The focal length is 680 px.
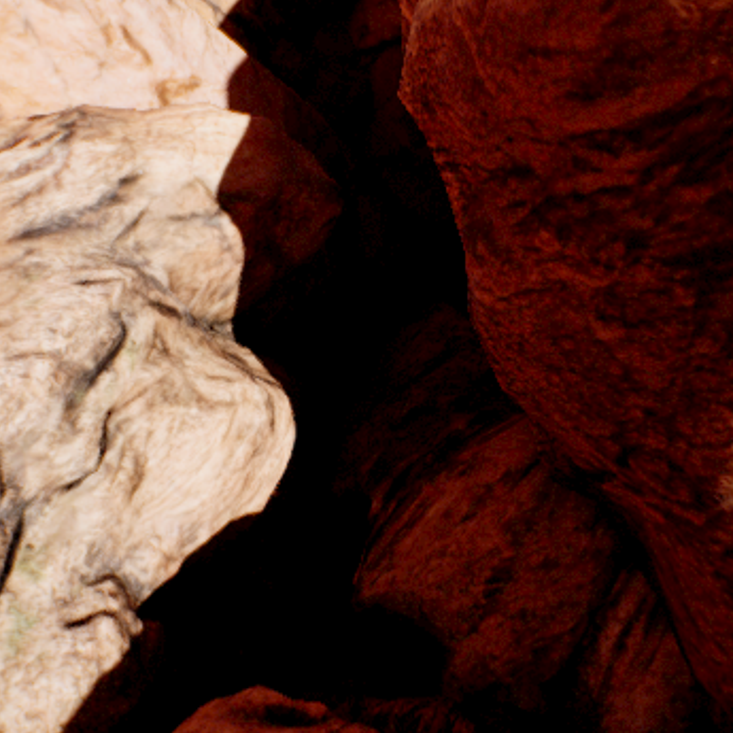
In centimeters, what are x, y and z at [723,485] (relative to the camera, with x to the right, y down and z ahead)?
(277, 91, 538)

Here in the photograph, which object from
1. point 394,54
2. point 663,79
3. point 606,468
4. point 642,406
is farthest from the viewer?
point 394,54

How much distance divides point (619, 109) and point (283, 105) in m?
11.9

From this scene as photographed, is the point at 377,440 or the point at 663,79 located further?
the point at 377,440

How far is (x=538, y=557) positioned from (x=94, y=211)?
9096mm

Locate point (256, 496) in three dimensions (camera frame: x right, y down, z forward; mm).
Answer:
(-1941, 2232, 11895)

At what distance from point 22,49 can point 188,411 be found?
790cm

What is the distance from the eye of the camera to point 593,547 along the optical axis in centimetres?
1169

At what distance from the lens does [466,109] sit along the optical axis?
6791 millimetres

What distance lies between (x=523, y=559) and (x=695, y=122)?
29.4 ft

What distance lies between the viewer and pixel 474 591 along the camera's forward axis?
12.2 m

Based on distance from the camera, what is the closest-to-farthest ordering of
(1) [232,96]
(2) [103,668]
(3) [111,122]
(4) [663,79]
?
(4) [663,79] → (2) [103,668] → (3) [111,122] → (1) [232,96]

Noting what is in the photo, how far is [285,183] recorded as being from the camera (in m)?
11.3

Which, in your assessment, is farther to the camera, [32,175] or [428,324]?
[428,324]

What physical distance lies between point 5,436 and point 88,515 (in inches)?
64.6

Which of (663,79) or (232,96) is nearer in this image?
(663,79)

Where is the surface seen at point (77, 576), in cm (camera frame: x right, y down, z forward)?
(-379, 273, 892)

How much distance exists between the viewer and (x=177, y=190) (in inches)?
401

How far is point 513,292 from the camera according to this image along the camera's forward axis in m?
7.12

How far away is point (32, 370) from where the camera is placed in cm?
820

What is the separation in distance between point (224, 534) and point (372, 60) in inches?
731

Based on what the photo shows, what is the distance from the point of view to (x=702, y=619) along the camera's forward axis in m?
6.52

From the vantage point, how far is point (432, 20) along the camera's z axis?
7.08 meters
